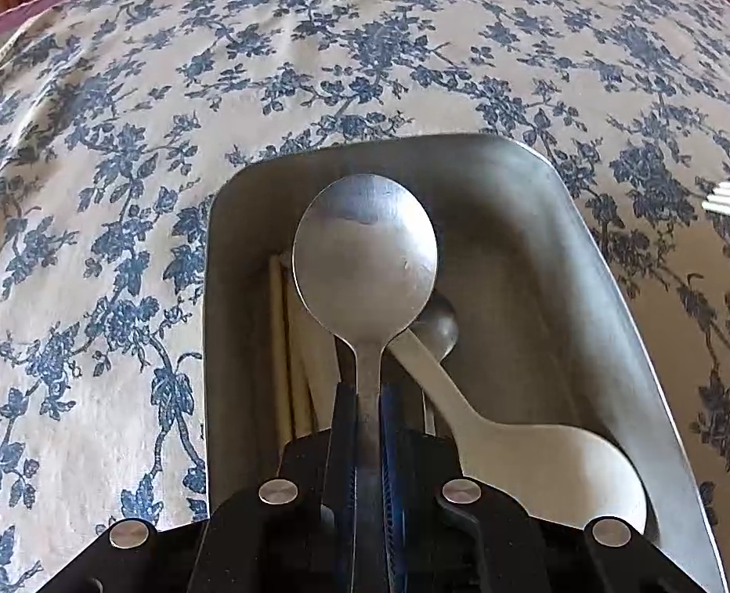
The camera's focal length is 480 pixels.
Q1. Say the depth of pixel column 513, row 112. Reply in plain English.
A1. In this image, the depth of pixel column 513, row 112 is roughly 26.7 cm.

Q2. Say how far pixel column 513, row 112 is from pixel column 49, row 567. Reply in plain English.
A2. A string stretched from pixel column 513, row 112 to pixel column 49, row 567 would measure 33.0 cm.

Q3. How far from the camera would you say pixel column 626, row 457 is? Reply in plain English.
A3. From the lens, pixel column 626, row 457 is about 13.1 cm away.

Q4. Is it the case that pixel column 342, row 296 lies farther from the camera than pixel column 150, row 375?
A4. No

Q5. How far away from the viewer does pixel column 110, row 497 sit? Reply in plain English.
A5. The image puts pixel column 110, row 497 at a depth of 15.2 cm.

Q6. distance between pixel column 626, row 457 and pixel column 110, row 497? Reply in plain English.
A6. Taking depth into account, pixel column 626, row 457 and pixel column 110, row 497 are 18.1 cm apart.

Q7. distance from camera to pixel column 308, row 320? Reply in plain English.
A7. As far as I can tell, pixel column 308, row 320 is 18.4 cm from the camera.

